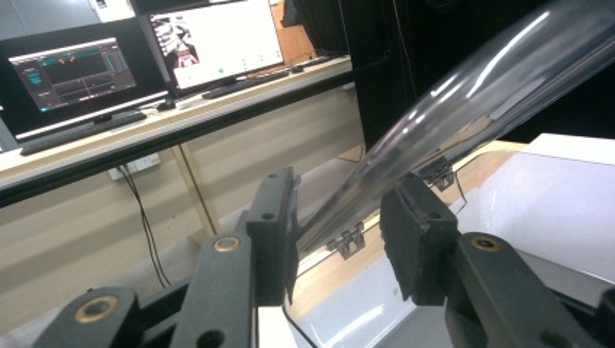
Input: Check: the surface at 163,229 nearer than 2000mm to camera? True or false?
Output: true
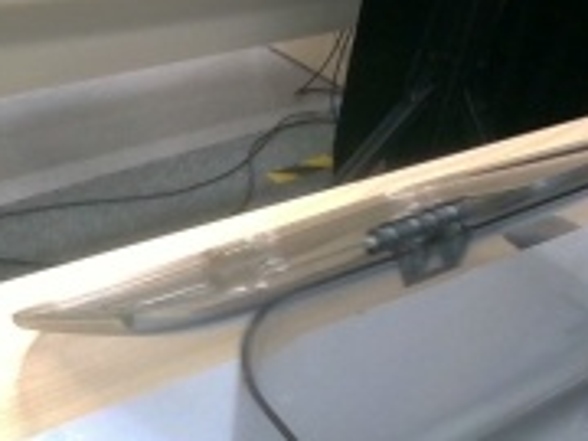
Input: Check: the surface at 383,106 nearer than 3700mm to camera? True or false?
Output: true
